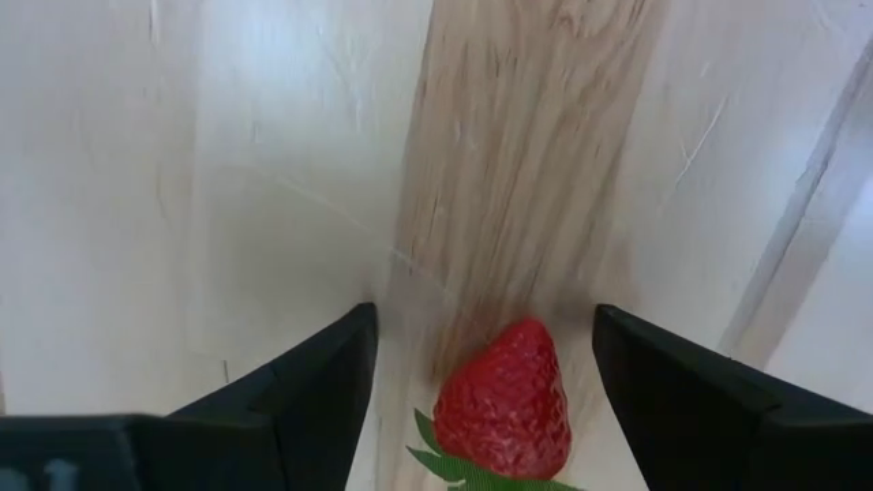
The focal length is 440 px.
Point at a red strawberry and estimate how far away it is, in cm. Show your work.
Position in the image: (505, 403)
Opposite edges: (434, 412), (565, 395)
Size in the image = √((565 - 434)² + (412 - 395)²) = 132 px
Actual size ≈ 3.2 cm
Depth = focal length · actual size / size in the image = 440 · 3.2 / 132 = 10.7 cm
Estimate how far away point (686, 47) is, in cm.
8.4
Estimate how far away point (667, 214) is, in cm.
9.8
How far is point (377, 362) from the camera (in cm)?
11.1
